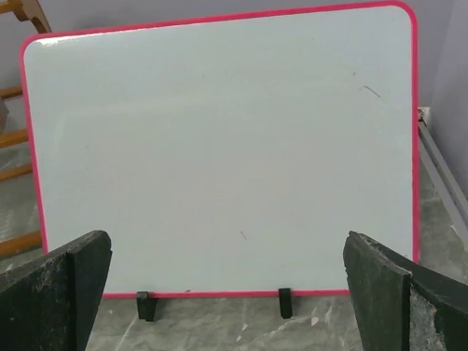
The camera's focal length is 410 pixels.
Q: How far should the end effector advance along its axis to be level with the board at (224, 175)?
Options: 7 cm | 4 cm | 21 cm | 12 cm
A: 21 cm
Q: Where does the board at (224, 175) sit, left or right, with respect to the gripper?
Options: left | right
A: left
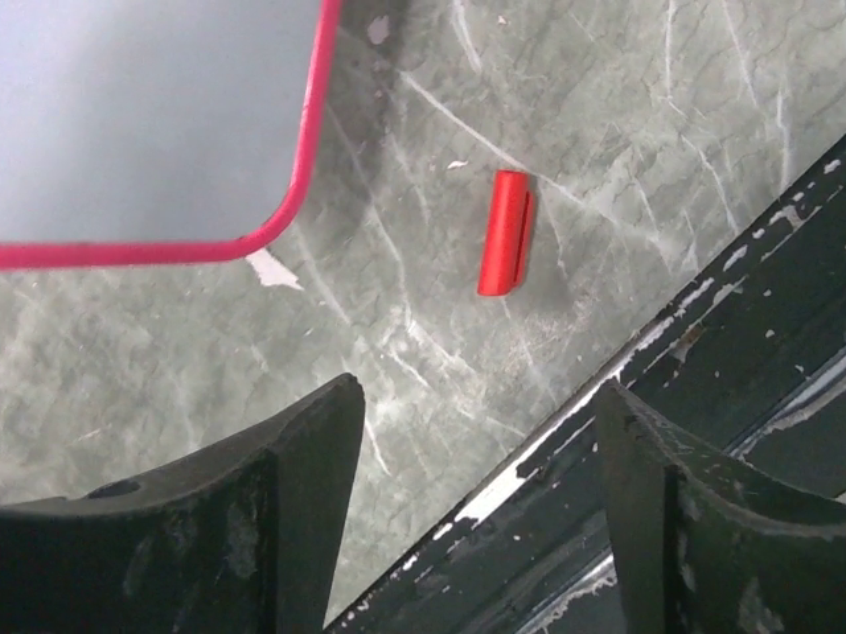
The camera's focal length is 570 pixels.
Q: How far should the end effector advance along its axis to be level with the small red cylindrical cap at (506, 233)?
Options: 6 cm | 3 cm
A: 6 cm
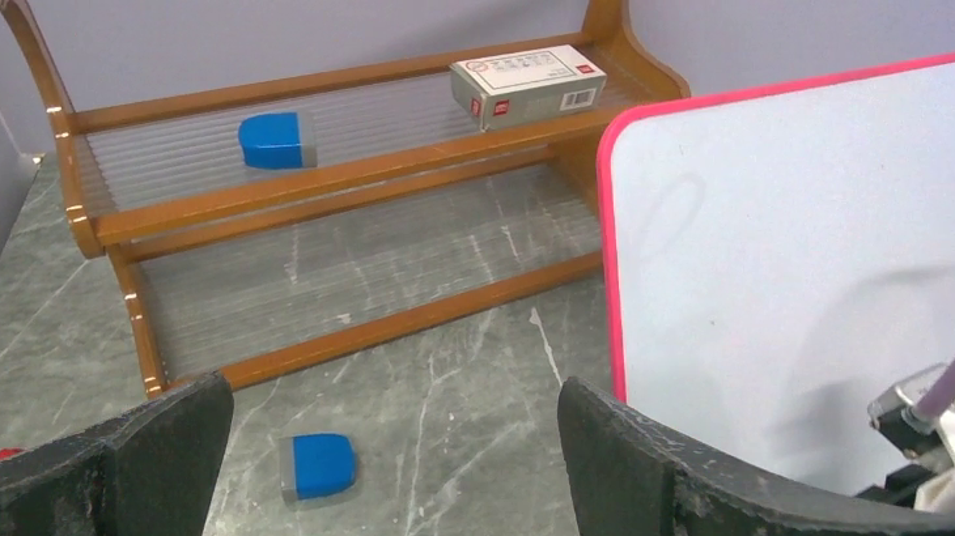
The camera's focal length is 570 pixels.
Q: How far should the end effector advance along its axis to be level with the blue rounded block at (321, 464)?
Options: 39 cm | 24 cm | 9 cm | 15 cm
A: 9 cm
